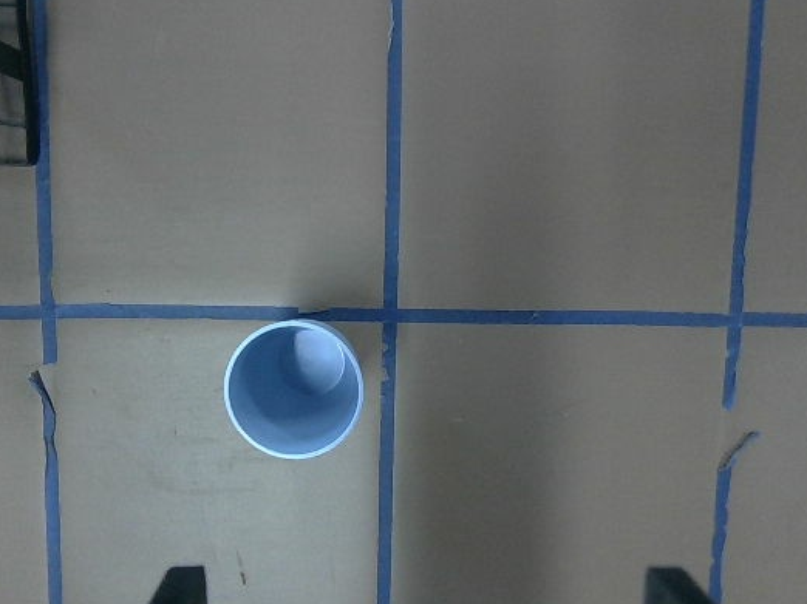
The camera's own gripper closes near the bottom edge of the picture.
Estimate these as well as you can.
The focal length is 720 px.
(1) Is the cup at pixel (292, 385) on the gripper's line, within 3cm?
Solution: no
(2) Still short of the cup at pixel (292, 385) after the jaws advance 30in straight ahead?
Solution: no
